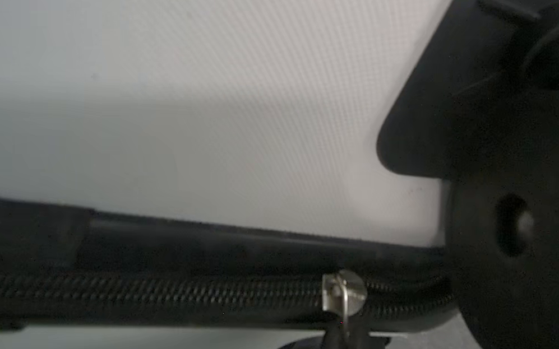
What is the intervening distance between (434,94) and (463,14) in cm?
1.8

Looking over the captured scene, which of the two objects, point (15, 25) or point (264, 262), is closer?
point (15, 25)

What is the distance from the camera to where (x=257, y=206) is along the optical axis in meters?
0.099

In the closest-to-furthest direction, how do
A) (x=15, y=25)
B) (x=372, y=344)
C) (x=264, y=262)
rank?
(x=15, y=25)
(x=372, y=344)
(x=264, y=262)

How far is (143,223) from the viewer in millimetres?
99

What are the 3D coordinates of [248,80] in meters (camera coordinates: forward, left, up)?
(0.076, 0.005, 0.018)

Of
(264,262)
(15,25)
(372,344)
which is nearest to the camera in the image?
(15,25)

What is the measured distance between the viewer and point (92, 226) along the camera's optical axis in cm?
9.6

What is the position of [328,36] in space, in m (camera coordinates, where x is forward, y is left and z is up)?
(0.070, -0.010, 0.025)

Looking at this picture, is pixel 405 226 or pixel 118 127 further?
pixel 405 226

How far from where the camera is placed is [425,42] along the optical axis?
71 millimetres

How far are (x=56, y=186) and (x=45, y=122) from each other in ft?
0.069

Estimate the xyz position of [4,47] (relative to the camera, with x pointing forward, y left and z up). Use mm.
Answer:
(65, 41, 19)

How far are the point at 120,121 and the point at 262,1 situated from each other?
3.5 cm

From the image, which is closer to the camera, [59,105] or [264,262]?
[59,105]

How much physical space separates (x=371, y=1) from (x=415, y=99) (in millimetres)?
24

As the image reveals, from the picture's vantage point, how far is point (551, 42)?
0.069 meters

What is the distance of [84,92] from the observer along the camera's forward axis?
2.74 inches

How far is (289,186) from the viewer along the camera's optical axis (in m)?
0.095

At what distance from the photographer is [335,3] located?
6.6 cm

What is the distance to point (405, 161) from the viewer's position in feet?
0.299

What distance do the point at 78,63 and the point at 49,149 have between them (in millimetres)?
21

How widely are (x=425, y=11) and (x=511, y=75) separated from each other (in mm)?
27
